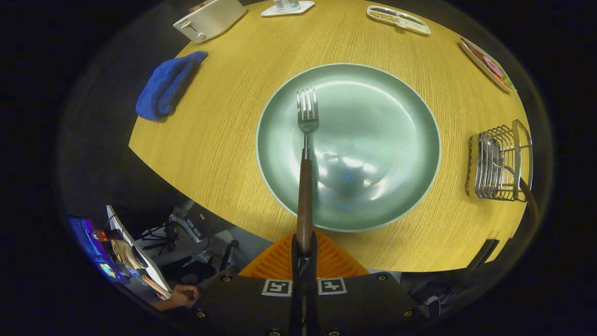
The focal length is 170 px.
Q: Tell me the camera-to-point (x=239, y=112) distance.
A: Roughly 227 millimeters from the viewpoint.
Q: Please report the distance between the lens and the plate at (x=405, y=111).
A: Estimated at 164 millimeters.
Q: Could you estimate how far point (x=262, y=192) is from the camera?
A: The camera is 202 millimeters from point (x=262, y=192).
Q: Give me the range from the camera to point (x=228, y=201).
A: 214 millimeters or so.
